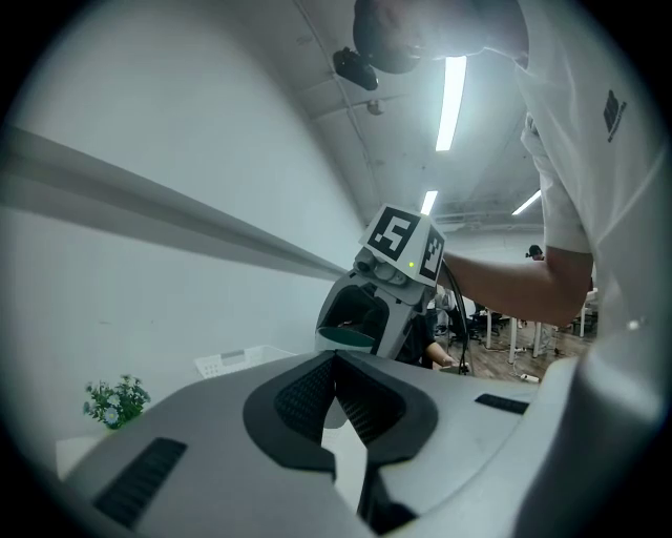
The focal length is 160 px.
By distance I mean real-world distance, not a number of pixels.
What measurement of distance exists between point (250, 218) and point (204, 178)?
11.56 inches

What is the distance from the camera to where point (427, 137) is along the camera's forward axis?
6.793 feet

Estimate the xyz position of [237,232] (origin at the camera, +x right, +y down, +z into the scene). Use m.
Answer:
(-0.563, -0.212, 0.821)

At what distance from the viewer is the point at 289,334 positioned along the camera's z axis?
1172 millimetres

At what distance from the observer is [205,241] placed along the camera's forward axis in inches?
25.56

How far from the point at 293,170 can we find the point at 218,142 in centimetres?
70.9

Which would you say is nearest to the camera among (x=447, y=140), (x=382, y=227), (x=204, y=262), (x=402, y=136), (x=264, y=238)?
(x=382, y=227)

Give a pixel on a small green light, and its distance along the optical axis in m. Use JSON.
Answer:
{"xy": [412, 266], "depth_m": 0.151}

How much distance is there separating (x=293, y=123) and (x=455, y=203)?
15.301 ft

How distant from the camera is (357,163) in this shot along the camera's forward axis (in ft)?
8.595

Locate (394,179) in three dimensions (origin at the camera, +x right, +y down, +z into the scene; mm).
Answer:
(1293, -1999, 3125)

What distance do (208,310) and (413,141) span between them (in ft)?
11.608

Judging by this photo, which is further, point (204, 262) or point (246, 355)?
point (204, 262)

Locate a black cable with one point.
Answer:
[458,299]

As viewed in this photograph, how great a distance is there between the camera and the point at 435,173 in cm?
288.7

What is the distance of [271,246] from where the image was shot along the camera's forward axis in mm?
1115

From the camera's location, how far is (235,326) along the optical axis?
2.496 feet

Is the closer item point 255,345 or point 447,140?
point 255,345

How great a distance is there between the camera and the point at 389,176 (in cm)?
304.6
